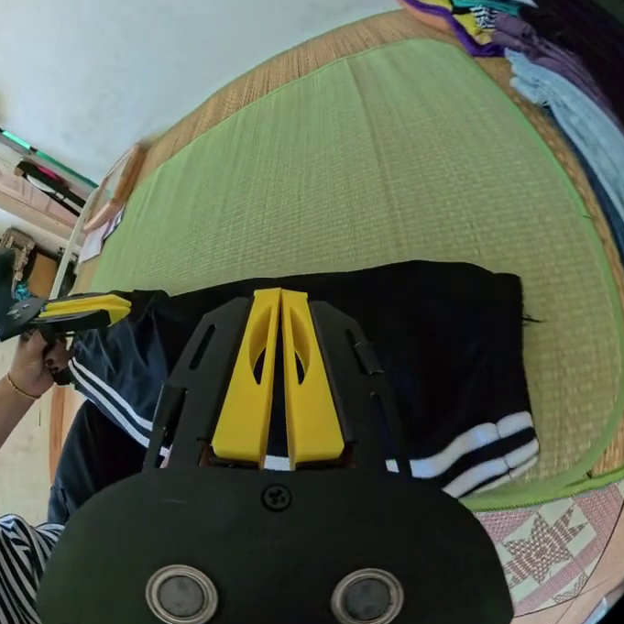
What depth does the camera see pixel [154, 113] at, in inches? roughly 35.1 in
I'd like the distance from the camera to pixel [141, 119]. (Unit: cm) roughly 90.9 cm
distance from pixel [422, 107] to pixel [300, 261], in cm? roughly 38.4 cm
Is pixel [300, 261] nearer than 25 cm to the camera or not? no
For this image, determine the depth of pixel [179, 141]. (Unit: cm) roughly 86.6 cm
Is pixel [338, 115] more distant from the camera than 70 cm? no
